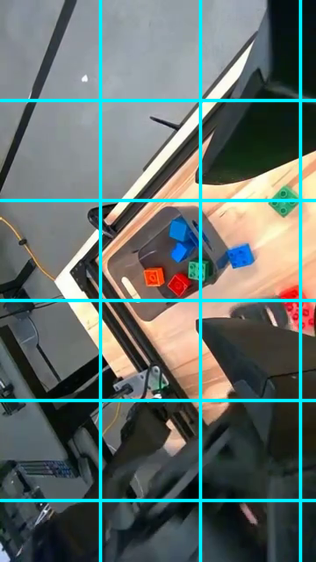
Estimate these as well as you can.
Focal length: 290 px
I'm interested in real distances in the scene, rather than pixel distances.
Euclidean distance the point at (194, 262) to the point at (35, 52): 1.9 m
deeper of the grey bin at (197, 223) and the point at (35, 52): the point at (35, 52)
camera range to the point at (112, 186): 1.7 m
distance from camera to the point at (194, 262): 0.5 m
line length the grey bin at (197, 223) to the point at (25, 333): 2.7 m
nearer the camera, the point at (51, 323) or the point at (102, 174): the point at (102, 174)
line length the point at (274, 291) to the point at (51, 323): 2.3 m
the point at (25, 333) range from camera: 2.8 m
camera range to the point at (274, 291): 0.5 m
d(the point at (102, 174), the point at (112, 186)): 0.1 m
